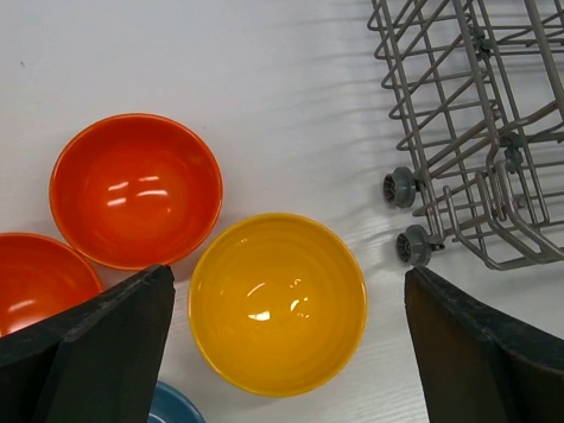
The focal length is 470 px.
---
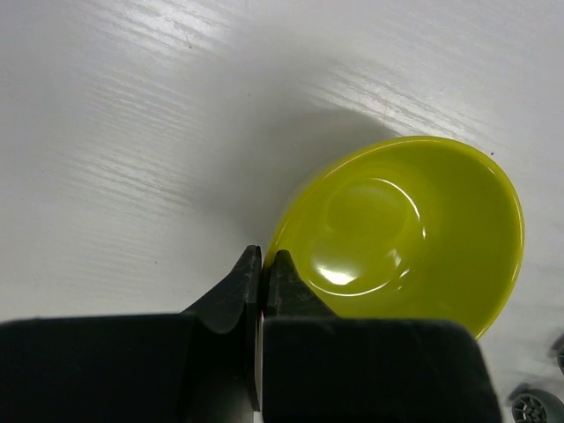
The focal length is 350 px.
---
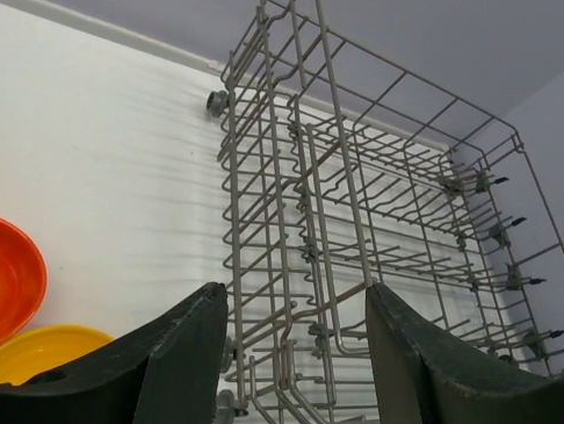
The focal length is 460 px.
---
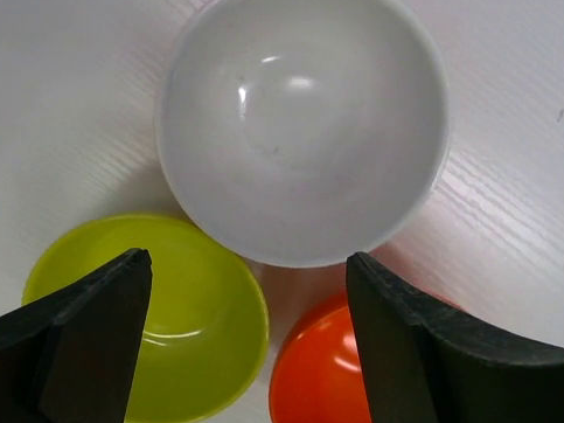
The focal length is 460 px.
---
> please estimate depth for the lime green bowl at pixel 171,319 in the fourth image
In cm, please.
In camera coordinates, the lime green bowl at pixel 171,319 in the fourth image has a depth of 25.5 cm.
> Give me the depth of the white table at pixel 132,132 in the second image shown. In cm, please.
The white table at pixel 132,132 in the second image shown lies at roughly 14.9 cm from the camera.
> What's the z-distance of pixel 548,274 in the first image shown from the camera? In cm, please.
In camera coordinates, pixel 548,274 in the first image shown has a depth of 41.3 cm.
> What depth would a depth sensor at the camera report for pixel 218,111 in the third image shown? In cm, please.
Pixel 218,111 in the third image shown sits 59.3 cm from the camera.
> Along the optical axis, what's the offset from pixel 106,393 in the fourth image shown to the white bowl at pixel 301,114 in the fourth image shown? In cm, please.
From the camera, the white bowl at pixel 301,114 in the fourth image shown is more distant than pixel 106,393 in the fourth image shown by 11.5 cm.
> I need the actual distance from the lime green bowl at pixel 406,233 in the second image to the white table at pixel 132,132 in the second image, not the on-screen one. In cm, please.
As the crow flies, the lime green bowl at pixel 406,233 in the second image to the white table at pixel 132,132 in the second image is 13.9 cm.
